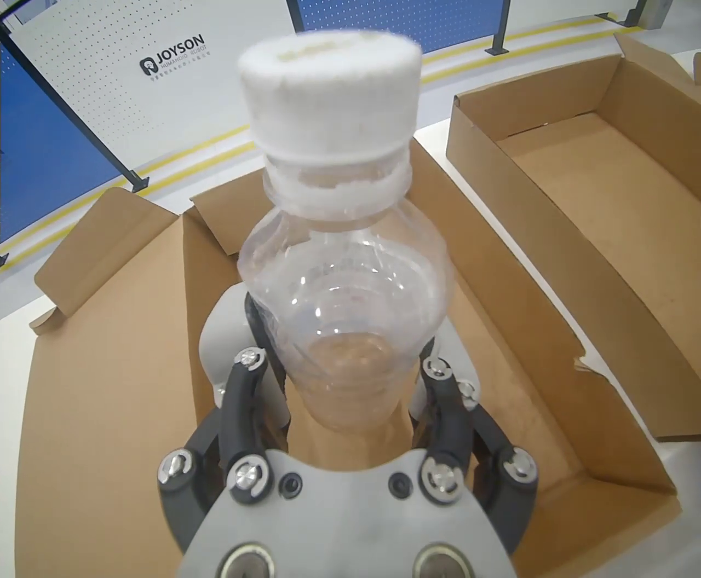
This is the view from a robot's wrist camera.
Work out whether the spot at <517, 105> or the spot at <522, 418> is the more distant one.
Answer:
The spot at <517, 105> is the farther one.
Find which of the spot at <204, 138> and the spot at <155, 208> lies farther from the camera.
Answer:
The spot at <204, 138> is more distant.
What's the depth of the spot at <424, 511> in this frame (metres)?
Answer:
Approximately 0.053 m.
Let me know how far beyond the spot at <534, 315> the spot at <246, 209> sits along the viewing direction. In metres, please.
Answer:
Depth difference is 0.080 m.
